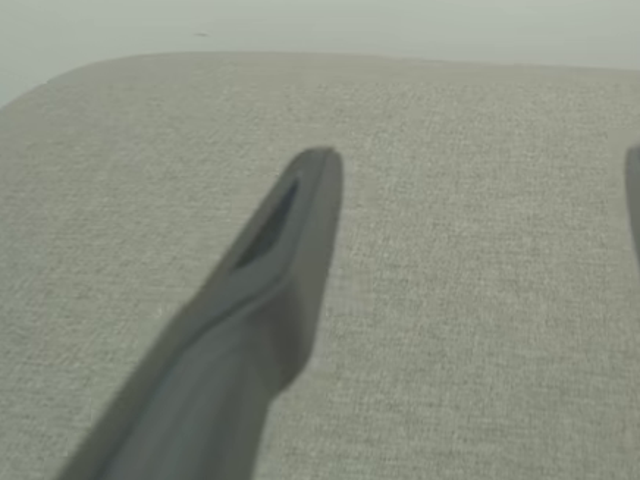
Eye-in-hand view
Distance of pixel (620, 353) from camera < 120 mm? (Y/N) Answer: N
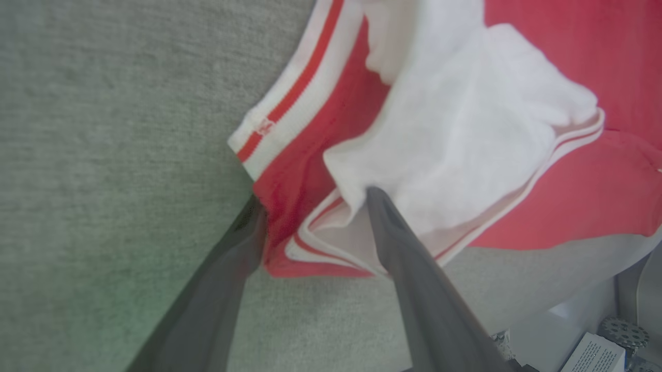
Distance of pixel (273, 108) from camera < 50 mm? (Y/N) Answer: N
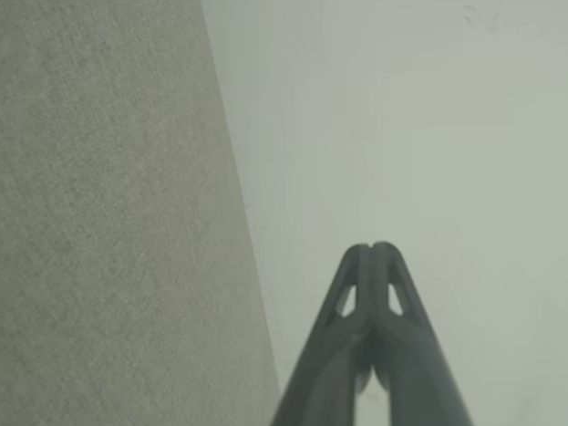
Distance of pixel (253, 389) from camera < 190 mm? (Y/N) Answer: N
